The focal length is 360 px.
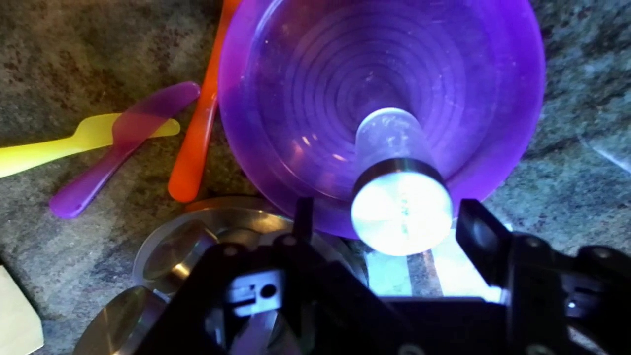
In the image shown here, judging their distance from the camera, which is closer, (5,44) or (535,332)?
(535,332)

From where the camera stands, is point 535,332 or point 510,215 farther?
point 510,215

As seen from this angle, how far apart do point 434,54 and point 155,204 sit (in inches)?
9.34

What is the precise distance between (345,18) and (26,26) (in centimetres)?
21.3

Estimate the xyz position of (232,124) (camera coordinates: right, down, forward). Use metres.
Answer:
(-0.056, -0.035, 0.237)

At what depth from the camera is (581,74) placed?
0.21 meters

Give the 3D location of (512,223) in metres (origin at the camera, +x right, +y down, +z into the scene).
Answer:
(0.137, 0.032, 0.257)

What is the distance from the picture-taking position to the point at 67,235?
32.5cm

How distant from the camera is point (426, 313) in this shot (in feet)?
0.30

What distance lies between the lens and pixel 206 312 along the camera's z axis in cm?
8.8

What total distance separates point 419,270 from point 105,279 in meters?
0.29

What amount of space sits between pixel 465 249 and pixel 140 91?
0.23 meters

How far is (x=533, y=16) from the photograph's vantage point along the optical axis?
7.02 inches

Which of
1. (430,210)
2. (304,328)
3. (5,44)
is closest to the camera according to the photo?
(304,328)

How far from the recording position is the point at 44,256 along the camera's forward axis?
1.118ft

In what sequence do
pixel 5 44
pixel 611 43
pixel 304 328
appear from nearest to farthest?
1. pixel 304 328
2. pixel 611 43
3. pixel 5 44

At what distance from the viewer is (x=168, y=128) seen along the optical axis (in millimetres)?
263

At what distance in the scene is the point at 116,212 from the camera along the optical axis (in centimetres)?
30.6

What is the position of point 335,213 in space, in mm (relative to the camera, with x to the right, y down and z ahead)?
(12, 26, 264)

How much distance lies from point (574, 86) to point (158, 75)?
260mm

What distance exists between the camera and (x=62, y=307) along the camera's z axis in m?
0.37

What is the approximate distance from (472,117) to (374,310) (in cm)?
17.7

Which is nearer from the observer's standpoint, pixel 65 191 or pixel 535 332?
pixel 535 332
